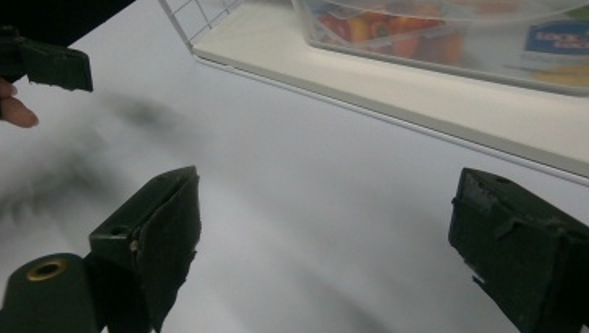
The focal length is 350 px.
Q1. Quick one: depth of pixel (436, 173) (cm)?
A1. Approximately 17.9 cm.

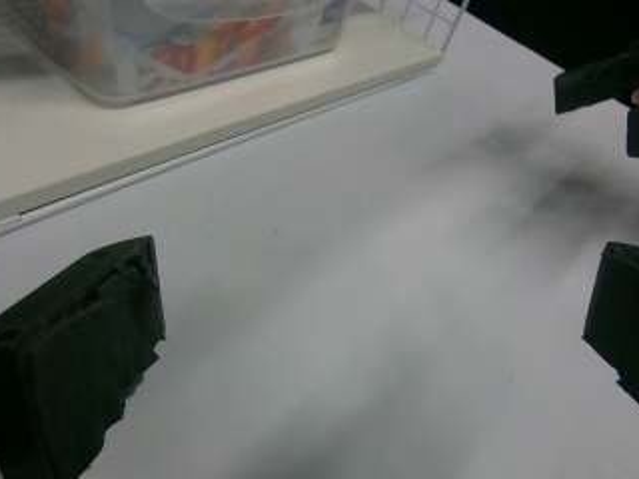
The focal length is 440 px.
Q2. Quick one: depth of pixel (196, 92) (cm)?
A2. Approximately 23.8 cm.

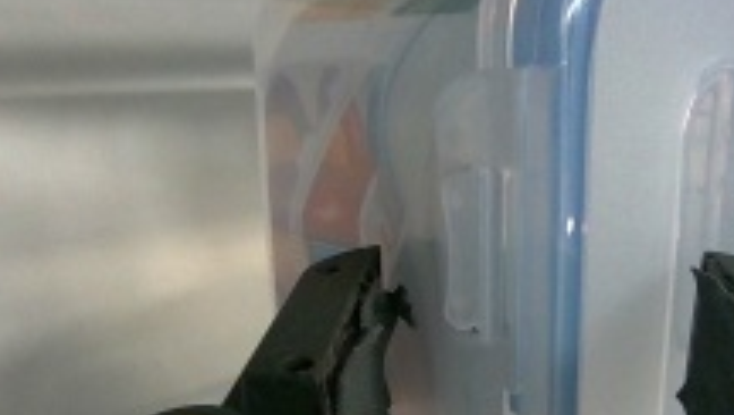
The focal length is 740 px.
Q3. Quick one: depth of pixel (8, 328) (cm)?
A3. Approximately 15.3 cm.

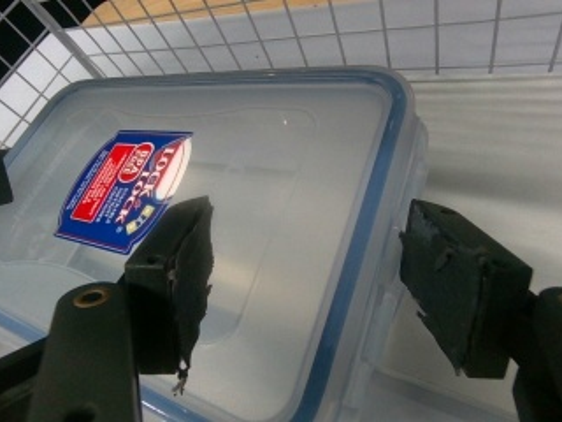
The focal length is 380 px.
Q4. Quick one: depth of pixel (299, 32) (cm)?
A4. Approximately 27.9 cm.

